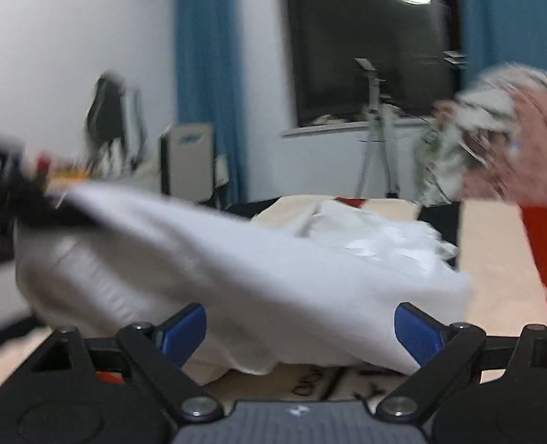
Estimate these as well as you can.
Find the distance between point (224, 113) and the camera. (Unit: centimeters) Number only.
229
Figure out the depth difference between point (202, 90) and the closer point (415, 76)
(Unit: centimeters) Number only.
67
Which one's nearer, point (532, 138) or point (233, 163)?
point (532, 138)
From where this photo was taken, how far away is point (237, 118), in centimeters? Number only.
229
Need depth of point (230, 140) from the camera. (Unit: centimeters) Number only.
232
